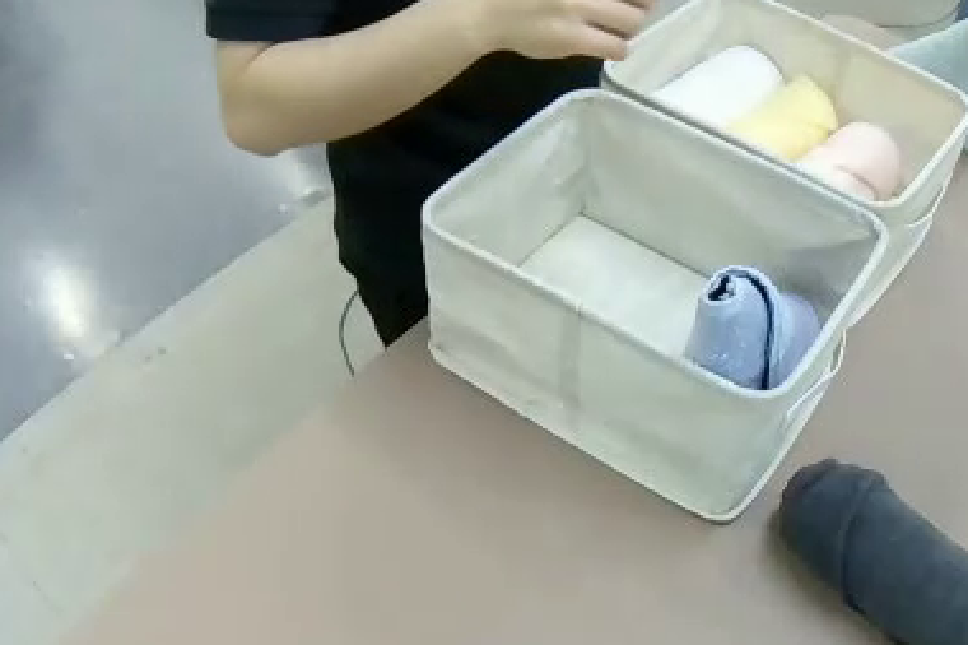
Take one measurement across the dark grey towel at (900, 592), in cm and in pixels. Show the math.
Physical span ≈ 7.4 cm
Edge pixels: (874, 624), (947, 538)
Span in pixels = √((947 − 874)² + (624 − 538)²) = 113 px
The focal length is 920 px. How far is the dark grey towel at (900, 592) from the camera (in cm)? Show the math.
Depth = focal length × physical span / span in pixels = 920 × 7.4 / 113 = 60.2 cm
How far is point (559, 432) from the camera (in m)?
0.680
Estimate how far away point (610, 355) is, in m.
0.585
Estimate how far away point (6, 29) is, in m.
2.465
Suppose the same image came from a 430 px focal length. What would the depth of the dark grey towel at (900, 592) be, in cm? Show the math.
Depth = focal length × physical span / span in pixels = 430 × 7.4 / 113 = 28.2 cm
